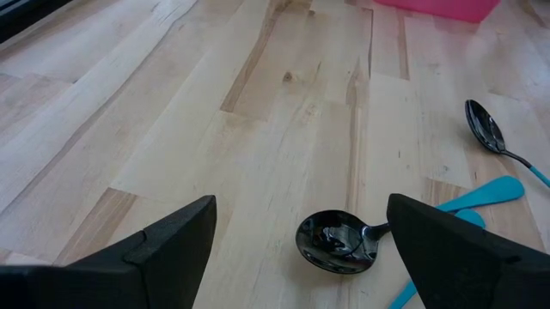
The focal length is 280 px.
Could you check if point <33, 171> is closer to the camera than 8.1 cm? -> No
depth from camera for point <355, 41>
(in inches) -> 13.2 in
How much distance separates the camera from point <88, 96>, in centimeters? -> 23.8 cm
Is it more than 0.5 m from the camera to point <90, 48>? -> No
